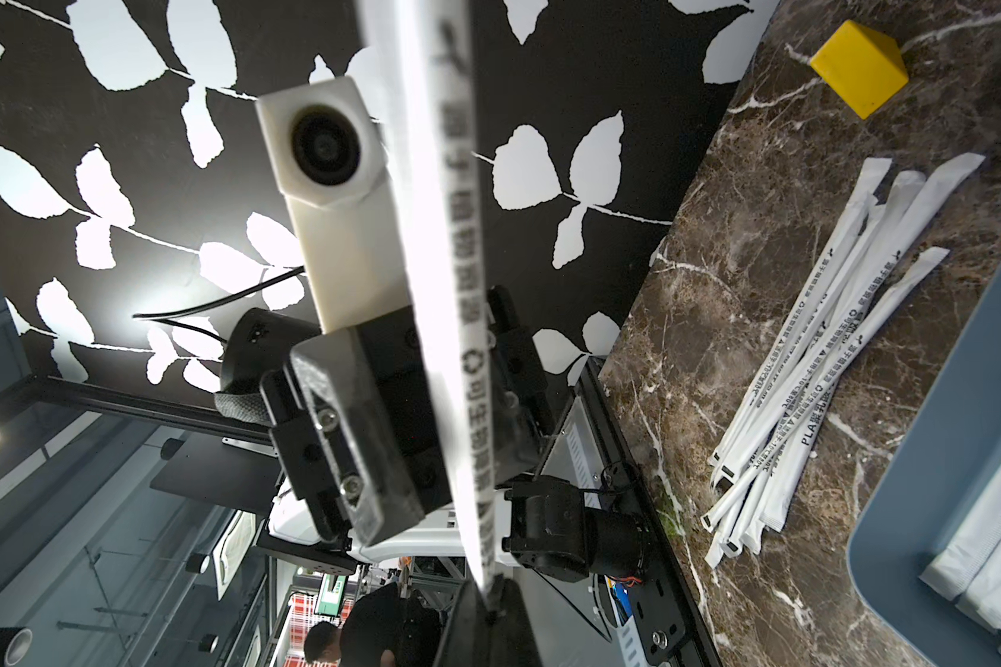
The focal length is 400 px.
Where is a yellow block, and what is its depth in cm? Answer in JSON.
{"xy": [859, 63], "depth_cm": 28.1}
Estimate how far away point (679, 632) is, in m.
0.354
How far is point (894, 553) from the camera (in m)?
0.211
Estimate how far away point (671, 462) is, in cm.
42.6
